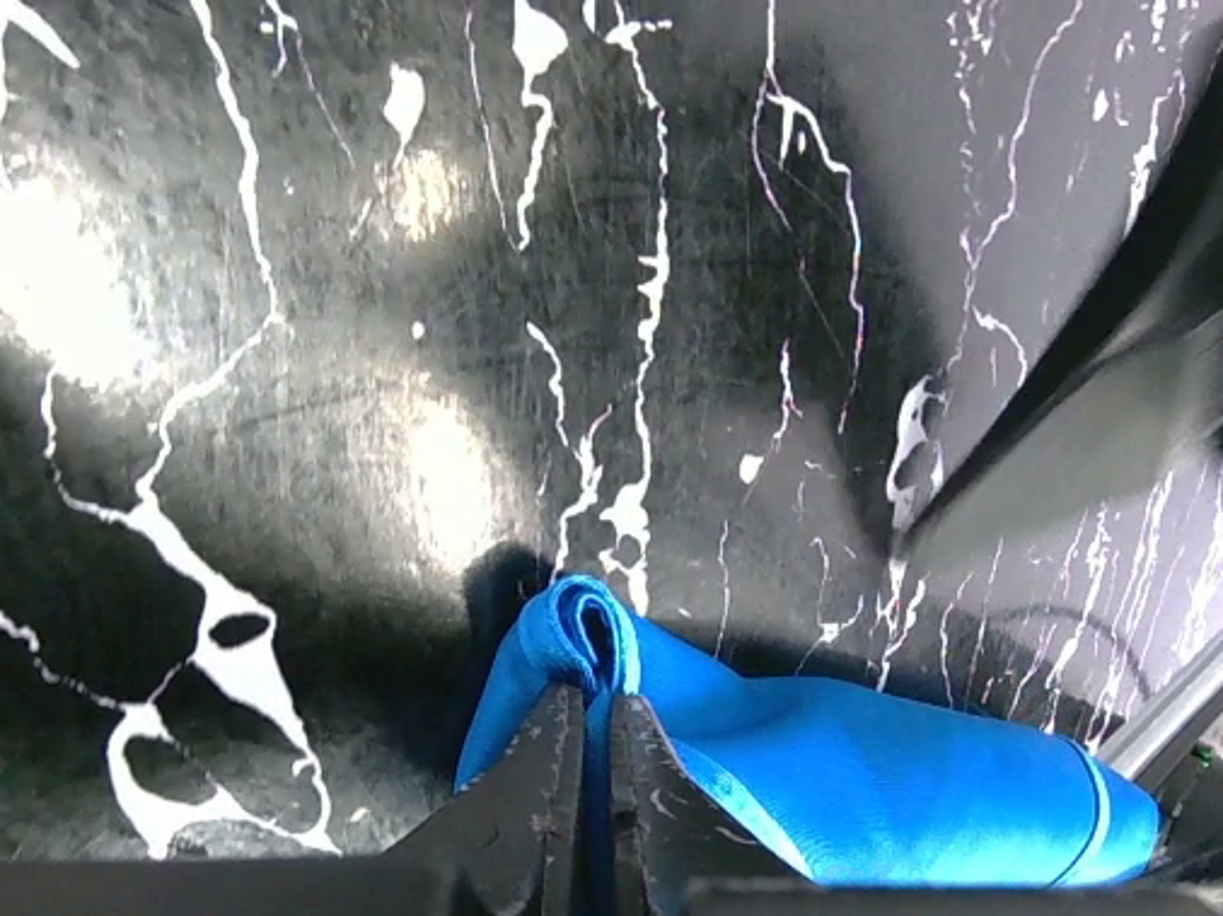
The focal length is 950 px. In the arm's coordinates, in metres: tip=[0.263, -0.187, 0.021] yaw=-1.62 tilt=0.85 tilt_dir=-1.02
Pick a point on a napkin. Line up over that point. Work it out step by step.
Napkin: pixel (902, 779)
Going straight down, the gripper lands at: (547, 678)
Error right in the image ≈ 0.065 m
Error up in the image ≈ -0.034 m
Image right, in the arm's axes = (cos(yaw), sin(yaw)) = (cos(-1.62), sin(-1.62)) = (-0.049, -0.999)
Image up, in the arm's axes = (-sin(yaw), cos(yaw)) = (0.999, -0.049)
Move = error right × image right + error up × image up = 0.065 × (-0.049, -0.999) + (-0.034) × (0.999, -0.049) = (-0.037, -0.063) m
Target = tip + move = (0.263, -0.187) + (-0.037, -0.063) = (0.226, -0.250) m
Distance to move = √((-0.037)² + (-0.063)²) = 0.073 m
Lined up already (within 0.02 m)? 0.073 ≥ 0.02, so no
